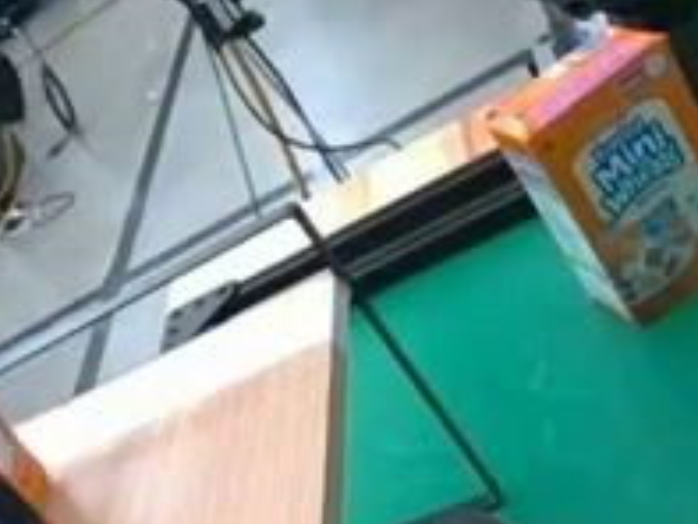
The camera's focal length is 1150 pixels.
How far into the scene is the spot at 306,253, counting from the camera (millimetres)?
809 mm.
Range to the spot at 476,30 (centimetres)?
336.0 cm.
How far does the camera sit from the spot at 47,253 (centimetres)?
380.1 cm.
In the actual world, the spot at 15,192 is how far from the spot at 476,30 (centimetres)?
202.9 cm.
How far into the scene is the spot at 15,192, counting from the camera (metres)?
4.474 m.
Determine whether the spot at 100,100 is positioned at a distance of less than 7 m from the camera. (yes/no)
Yes.
